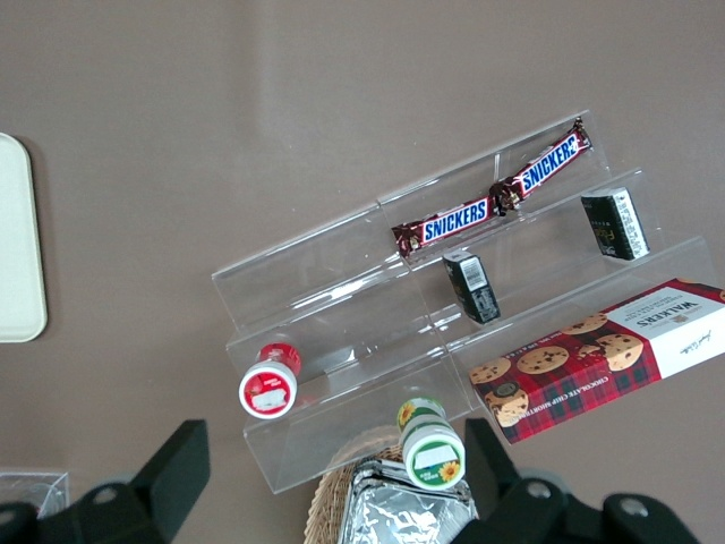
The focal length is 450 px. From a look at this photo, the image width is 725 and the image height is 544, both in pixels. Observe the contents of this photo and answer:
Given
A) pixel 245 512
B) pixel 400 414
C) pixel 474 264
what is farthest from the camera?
pixel 245 512

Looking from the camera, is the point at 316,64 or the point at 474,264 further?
the point at 316,64

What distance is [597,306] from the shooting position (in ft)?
1.581

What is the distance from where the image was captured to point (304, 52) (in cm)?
54.1

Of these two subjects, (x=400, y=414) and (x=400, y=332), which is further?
(x=400, y=332)

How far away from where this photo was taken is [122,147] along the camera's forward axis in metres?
0.544

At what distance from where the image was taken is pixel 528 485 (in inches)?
3.98

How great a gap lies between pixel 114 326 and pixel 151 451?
0.565ft

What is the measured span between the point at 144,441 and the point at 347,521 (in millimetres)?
287

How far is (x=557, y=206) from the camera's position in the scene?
580 millimetres

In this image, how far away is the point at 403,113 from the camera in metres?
0.560

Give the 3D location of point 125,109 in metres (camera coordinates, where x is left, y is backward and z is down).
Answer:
(0.291, -0.539, -0.190)

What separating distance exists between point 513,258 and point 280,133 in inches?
13.45

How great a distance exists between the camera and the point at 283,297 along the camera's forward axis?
22.79 inches

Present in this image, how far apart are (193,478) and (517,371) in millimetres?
330

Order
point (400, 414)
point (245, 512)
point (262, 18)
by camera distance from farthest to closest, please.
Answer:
point (245, 512) > point (262, 18) > point (400, 414)

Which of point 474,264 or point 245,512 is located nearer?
point 474,264

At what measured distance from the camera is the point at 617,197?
0.458m

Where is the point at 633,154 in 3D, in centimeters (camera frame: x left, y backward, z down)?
(-34.2, -58.6, -14.8)

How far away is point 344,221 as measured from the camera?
570 mm

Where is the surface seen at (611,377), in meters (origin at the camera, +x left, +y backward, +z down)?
(-0.199, -0.373, 0.090)

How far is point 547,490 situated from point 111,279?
0.589 metres

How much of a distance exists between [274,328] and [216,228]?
0.473 feet
